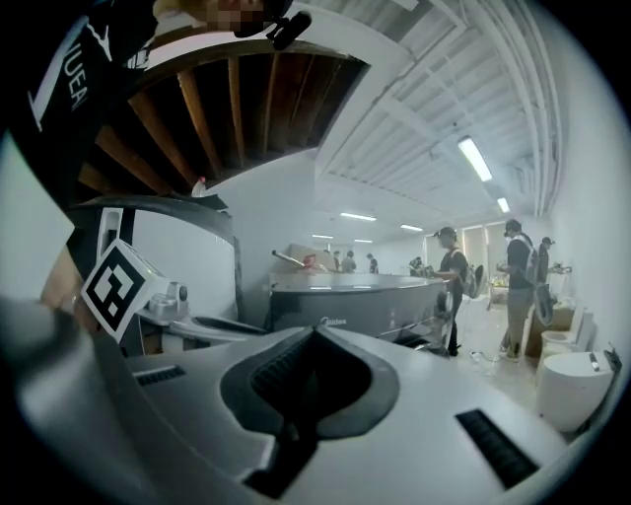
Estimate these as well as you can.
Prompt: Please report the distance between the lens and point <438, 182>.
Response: 7.8 ft

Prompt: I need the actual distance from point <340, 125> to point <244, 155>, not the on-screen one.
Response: 3.5 ft

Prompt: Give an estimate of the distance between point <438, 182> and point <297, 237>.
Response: 10.0 ft

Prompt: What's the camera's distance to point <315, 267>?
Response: 3.7 ft

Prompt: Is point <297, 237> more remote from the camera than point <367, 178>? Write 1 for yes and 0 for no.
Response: 0

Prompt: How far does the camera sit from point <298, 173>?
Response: 5.8 ft

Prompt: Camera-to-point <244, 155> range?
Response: 4.3 ft

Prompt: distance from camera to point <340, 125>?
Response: 4.3 ft

